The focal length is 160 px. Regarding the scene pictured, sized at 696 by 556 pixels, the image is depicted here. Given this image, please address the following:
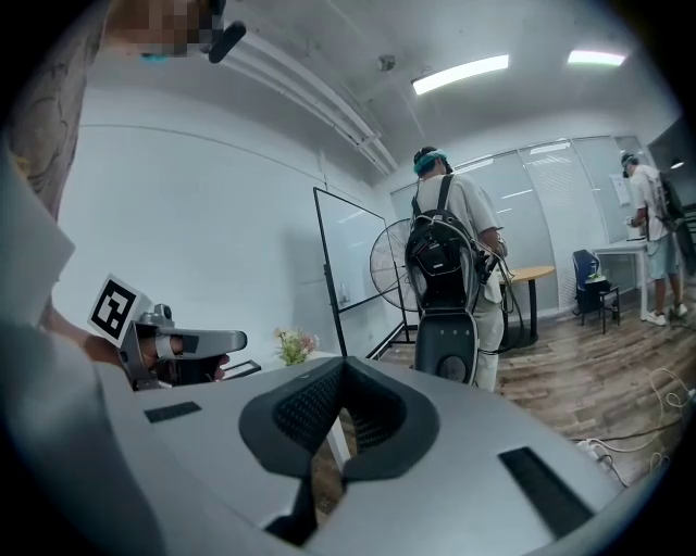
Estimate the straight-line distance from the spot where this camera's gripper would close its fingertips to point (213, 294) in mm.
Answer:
965

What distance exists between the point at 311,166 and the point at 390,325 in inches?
91.62

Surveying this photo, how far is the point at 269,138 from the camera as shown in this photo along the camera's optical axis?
1215 millimetres

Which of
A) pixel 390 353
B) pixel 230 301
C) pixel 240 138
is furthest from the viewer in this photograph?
pixel 390 353

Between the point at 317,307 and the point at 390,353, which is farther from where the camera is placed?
the point at 390,353

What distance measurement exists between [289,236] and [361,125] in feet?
5.38

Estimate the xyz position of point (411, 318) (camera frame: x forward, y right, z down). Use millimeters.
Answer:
(2607, 1079, 717)

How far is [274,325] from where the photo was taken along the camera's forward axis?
3.299 ft

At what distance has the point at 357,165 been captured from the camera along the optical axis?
2627 millimetres

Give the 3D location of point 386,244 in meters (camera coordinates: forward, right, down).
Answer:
(1.396, 0.344, -0.270)

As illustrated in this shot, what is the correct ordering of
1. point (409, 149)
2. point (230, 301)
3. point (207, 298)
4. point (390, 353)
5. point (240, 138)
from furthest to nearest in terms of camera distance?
1. point (409, 149)
2. point (390, 353)
3. point (240, 138)
4. point (230, 301)
5. point (207, 298)

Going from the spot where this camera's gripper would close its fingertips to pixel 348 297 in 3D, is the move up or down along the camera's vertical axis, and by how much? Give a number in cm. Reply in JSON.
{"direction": "down", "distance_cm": 8.7}

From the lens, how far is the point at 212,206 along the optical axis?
0.80m

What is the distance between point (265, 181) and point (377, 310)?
1.86 metres

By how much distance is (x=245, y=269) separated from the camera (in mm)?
923

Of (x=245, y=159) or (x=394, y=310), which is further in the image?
(x=394, y=310)

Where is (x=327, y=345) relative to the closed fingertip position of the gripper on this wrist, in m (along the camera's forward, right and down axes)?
(1.220, -0.155, 0.540)

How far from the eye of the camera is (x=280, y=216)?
119.8 cm

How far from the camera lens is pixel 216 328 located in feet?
2.39

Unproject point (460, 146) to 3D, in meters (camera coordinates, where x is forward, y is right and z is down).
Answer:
(1.885, 1.784, -2.047)

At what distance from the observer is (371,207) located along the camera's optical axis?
260.0 cm

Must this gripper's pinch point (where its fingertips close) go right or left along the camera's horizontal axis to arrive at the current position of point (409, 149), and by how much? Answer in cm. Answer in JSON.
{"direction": "right", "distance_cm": 109.7}

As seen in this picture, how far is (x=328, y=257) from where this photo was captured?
1093 millimetres

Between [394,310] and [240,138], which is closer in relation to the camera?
[240,138]

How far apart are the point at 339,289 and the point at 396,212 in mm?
2149

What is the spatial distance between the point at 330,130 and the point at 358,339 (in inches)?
118.75

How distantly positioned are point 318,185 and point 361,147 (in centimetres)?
92.1
